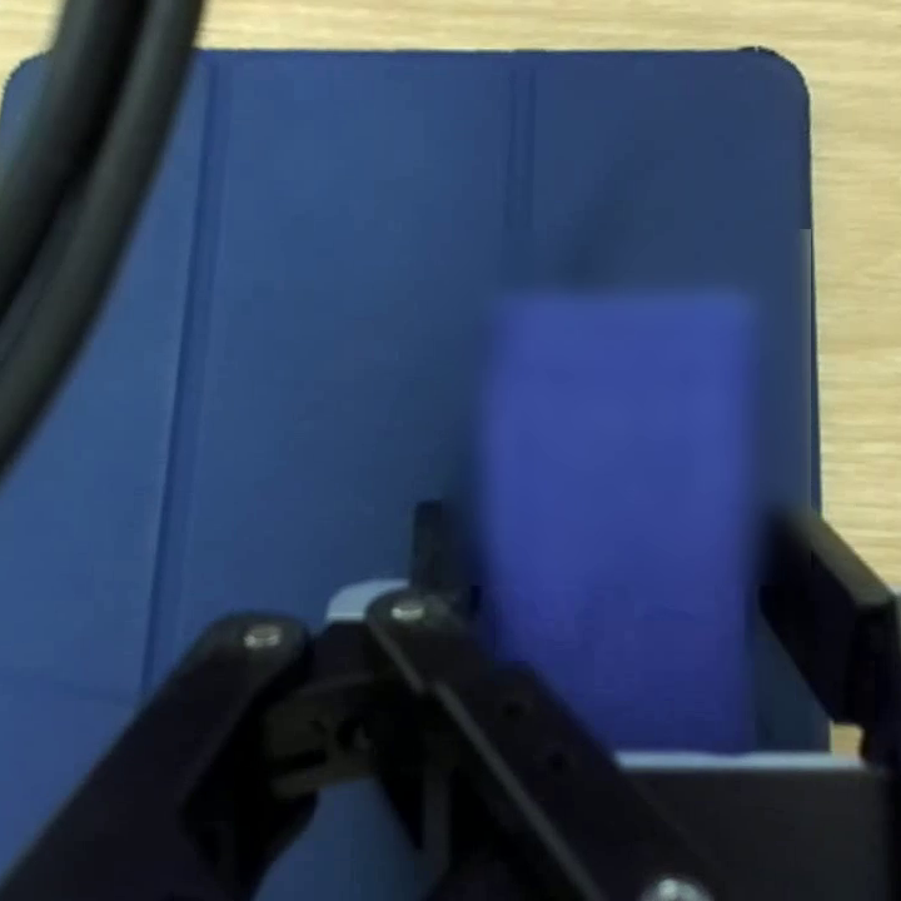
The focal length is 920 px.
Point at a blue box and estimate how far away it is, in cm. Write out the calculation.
Pixel: (623, 524)
Opposite edges: (479, 519), (752, 521)
Size in the image = √((752 - 479)² + (521 - 519)²) = 273 px
Physical size ≈ 4.7 cm
Distance from the camera = focal length × physical size / size in the image = 920 × 4.7 / 273 = 15.8 cm
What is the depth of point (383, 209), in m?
0.221
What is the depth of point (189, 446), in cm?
21.1
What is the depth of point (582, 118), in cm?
22.3
